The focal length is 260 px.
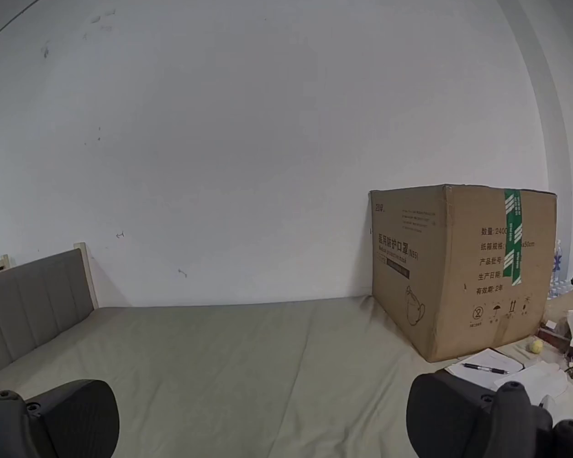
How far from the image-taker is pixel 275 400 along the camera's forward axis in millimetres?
525

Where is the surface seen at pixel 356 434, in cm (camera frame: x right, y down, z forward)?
(15.4, 40.3, 39.8)

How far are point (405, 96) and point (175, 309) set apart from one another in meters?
1.54

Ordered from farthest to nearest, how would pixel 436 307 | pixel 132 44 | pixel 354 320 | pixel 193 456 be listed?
pixel 132 44
pixel 354 320
pixel 436 307
pixel 193 456

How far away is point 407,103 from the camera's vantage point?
1.12 metres

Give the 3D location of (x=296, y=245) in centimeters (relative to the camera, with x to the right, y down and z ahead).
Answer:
(4.7, 7.6, 119.3)

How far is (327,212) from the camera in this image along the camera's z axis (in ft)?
3.88

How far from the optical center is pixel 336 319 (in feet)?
3.15

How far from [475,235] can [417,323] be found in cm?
32.8

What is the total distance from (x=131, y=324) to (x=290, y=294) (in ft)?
2.48

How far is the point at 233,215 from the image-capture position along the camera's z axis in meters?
1.17

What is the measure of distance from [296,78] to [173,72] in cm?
60.7

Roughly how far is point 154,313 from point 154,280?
0.18 meters

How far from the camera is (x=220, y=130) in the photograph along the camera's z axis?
113.0 centimetres

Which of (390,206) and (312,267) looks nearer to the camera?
(390,206)

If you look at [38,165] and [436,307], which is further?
[38,165]

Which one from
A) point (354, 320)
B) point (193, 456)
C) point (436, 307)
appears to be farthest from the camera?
point (354, 320)

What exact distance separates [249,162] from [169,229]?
49.9 cm

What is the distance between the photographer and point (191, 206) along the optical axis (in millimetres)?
1162

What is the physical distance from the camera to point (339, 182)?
1.17m

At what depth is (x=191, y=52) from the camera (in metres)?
1.08

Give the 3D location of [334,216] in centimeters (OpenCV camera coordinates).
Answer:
(22.0, -5.7, 118.5)

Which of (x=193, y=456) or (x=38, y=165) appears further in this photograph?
(x=38, y=165)
